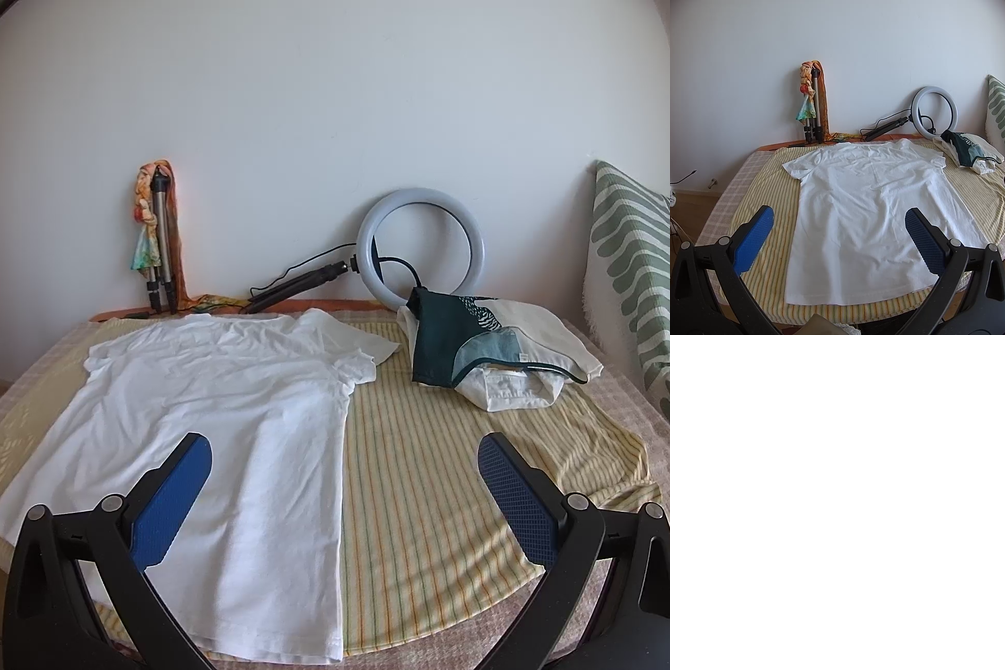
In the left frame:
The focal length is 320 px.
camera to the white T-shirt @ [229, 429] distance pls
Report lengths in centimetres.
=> 32.0 centimetres.
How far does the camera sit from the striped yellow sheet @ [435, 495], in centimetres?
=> 24.7 centimetres.
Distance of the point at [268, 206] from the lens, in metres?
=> 0.576 metres.
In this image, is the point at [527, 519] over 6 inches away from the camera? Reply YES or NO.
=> NO.
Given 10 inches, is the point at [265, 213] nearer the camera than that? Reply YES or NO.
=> NO.
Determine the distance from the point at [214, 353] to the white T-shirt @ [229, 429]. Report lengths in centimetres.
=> 17.2 centimetres.
